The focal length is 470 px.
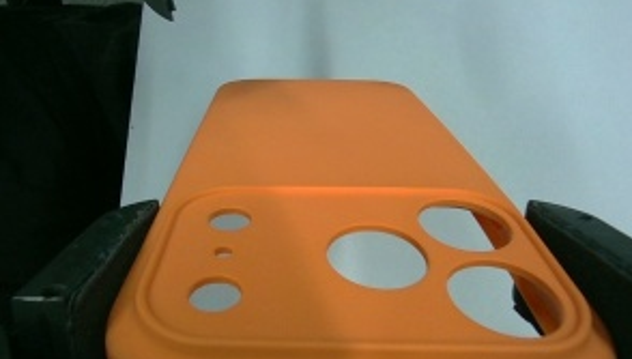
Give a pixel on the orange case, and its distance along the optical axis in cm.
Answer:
(349, 284), 6.8 cm

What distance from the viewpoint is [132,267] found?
0.070m

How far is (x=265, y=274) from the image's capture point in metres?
0.069

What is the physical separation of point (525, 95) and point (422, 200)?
229mm

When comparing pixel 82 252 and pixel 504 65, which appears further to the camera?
pixel 504 65

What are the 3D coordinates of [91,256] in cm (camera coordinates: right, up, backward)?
(-3.3, -1.1, -6.7)

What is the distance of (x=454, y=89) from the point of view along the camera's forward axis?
27.8cm

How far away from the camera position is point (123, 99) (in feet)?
1.133

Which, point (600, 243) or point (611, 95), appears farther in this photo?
point (611, 95)

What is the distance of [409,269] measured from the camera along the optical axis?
0.233 metres

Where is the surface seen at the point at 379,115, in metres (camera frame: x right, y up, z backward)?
(0.020, 0.020, -0.147)

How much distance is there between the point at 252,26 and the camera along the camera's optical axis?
274 mm

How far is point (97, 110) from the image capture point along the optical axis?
0.336m

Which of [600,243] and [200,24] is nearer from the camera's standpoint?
[600,243]

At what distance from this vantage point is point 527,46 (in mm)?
298

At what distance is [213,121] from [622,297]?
10.4 cm

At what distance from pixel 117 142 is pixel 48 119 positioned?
0.051 metres

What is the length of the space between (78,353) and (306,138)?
0.238ft
